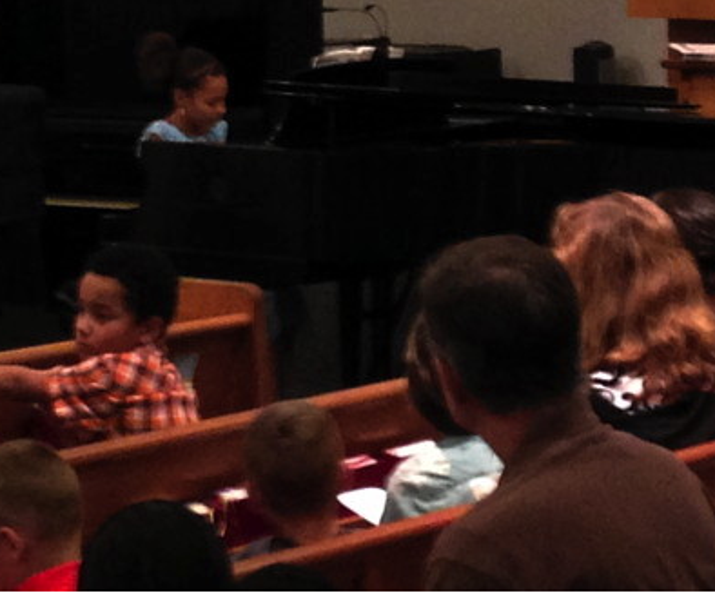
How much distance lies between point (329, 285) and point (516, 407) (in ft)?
33.4

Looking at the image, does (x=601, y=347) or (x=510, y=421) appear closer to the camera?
(x=510, y=421)

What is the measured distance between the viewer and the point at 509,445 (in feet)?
10.5

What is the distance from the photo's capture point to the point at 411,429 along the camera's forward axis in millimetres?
6324

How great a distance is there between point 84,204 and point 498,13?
18.9ft

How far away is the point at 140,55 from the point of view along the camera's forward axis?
41.6 ft

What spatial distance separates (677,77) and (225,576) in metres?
11.8

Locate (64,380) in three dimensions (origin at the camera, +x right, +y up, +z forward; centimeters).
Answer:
(-61, -17, 631)

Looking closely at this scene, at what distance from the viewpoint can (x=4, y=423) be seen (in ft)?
22.0

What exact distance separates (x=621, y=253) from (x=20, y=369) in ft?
4.89

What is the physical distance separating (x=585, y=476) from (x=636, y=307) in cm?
236

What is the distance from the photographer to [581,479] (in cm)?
309

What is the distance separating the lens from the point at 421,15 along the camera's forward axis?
18.1m

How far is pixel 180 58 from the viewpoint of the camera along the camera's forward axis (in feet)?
37.2

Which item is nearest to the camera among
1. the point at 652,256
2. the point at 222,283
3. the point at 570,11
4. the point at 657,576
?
the point at 657,576

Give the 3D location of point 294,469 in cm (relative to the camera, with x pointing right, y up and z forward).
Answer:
(-10, -27, 479)

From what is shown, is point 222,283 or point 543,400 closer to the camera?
point 543,400

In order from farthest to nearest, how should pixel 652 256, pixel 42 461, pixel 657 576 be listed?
pixel 652 256 → pixel 42 461 → pixel 657 576

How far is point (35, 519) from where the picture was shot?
438cm

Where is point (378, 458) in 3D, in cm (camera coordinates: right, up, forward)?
(4, -33, 620)

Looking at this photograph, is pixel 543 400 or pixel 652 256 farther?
pixel 652 256

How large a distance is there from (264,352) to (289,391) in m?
3.13

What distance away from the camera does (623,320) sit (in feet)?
17.9
